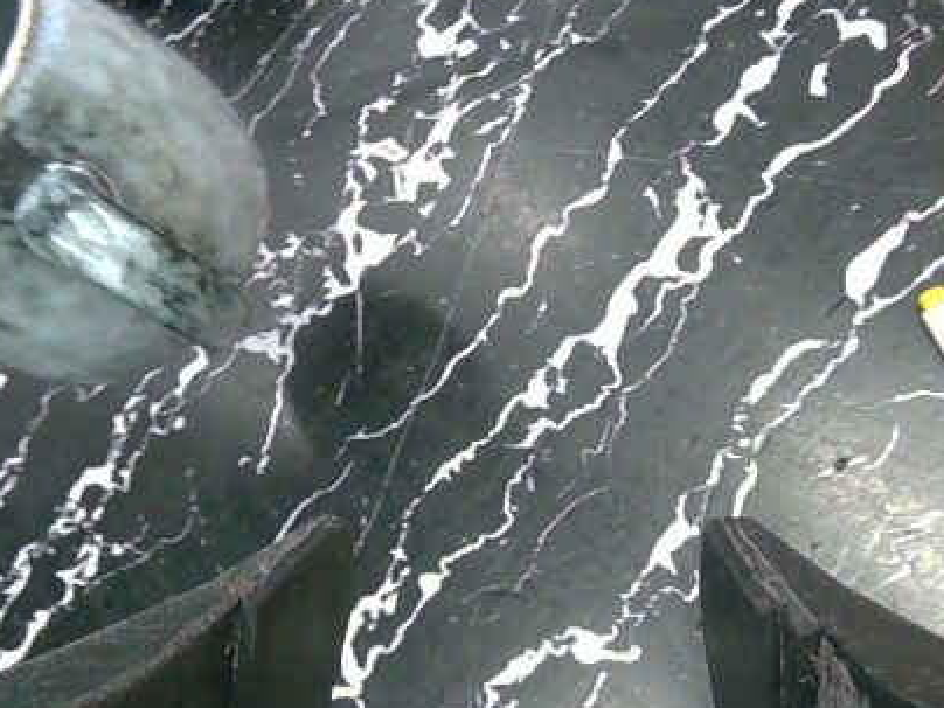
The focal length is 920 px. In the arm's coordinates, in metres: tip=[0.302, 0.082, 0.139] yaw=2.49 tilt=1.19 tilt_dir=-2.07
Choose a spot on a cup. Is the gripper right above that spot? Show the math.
Cup: pixel (73, 220)
Where the gripper would land: (693, 602)
Offset right in the picture: about -0.099 m
Offset up in the picture: about 0.070 m
Picture right, in the arm's axes = (cos(yaw), sin(yaw)) = (cos(2.49), sin(2.49)) = (-0.795, 0.606)
Picture up, in the arm's axes = (-sin(yaw), cos(yaw)) = (-0.606, -0.795)
Move = offset right * picture right + offset up * picture up = -0.099 * (-0.795, 0.606) + 0.070 * (-0.606, -0.795) = (0.036, -0.116) m
Goal = tip + move = (0.302, 0.082) + (0.036, -0.116) = (0.338, -0.034) m
Length of the move = sqrt(0.036^2 + (-0.116)^2) = 0.121 m
Lined up (within 0.02 m)? 0.121 >= 0.02, so no
